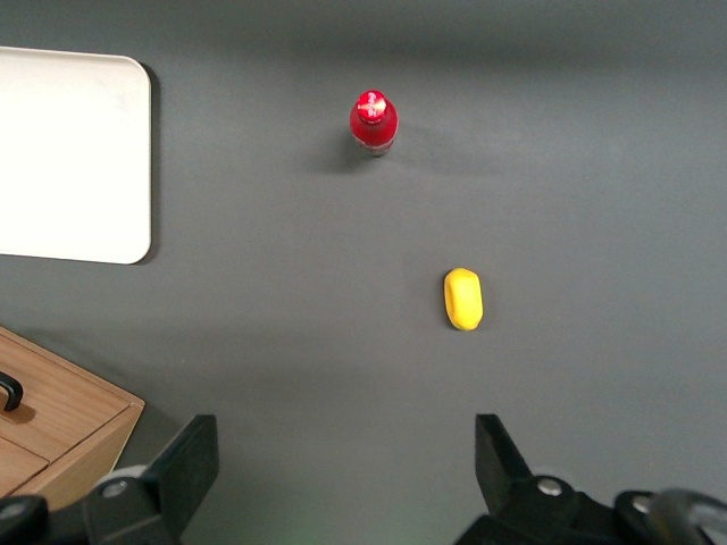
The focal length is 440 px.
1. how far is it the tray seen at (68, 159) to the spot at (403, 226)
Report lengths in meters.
roughly 0.455 m
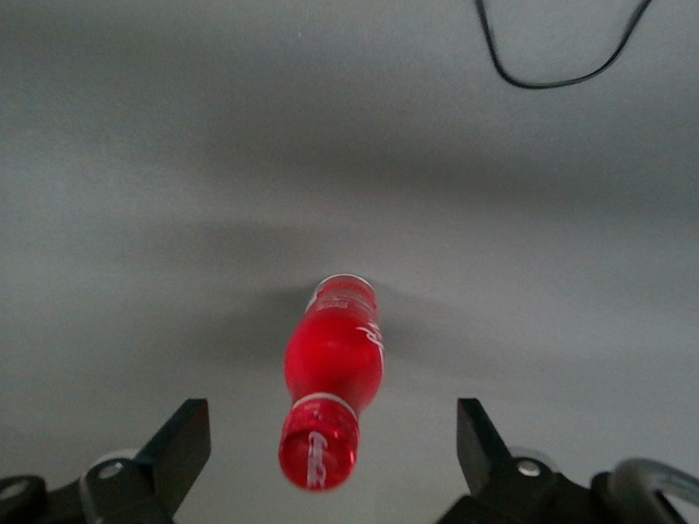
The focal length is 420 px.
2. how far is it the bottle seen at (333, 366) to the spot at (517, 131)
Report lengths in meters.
roughly 0.222 m
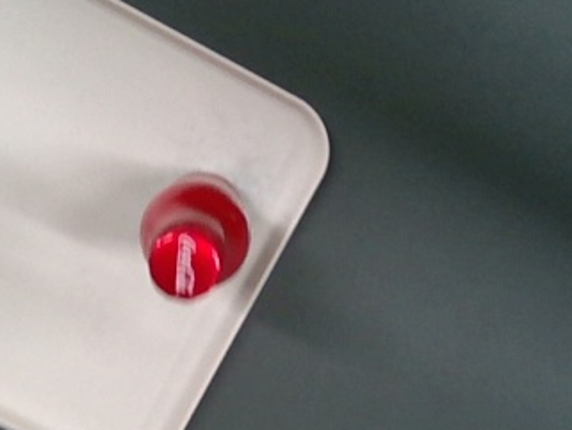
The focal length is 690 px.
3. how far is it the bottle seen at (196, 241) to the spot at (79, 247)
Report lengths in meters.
roughly 0.195 m
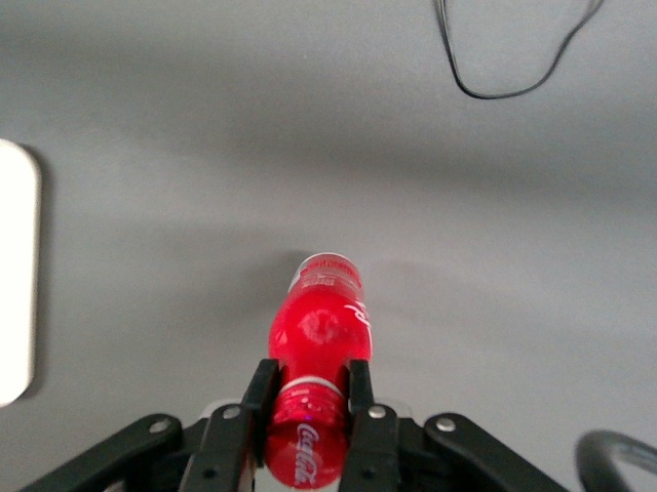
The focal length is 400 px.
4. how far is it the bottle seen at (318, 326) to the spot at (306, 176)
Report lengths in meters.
roughly 0.229 m
